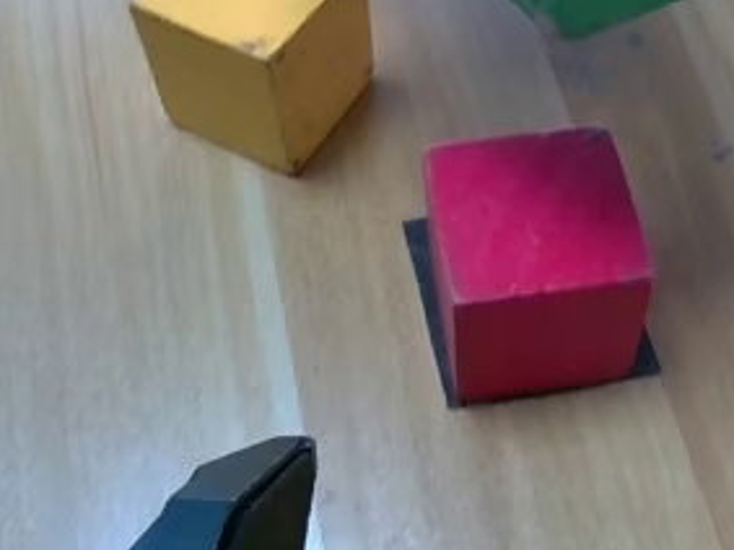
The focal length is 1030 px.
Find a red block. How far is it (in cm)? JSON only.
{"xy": [543, 273], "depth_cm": 19.5}
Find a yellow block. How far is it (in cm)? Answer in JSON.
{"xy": [255, 27], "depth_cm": 22.4}
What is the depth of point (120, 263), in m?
0.241
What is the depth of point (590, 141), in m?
0.211
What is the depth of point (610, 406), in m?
0.228
